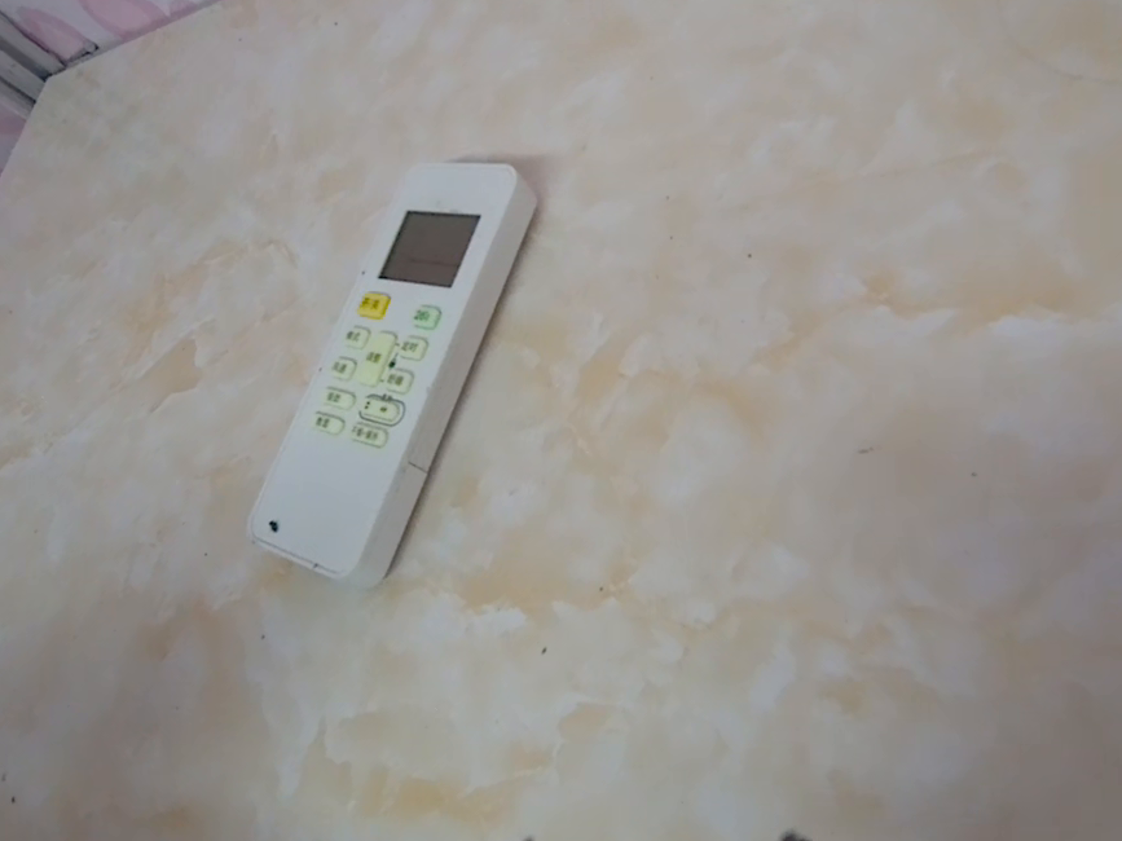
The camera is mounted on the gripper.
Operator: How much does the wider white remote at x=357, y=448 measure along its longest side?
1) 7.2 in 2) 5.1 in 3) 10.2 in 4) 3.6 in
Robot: 2) 5.1 in
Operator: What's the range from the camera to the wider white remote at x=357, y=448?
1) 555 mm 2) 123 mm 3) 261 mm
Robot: 3) 261 mm
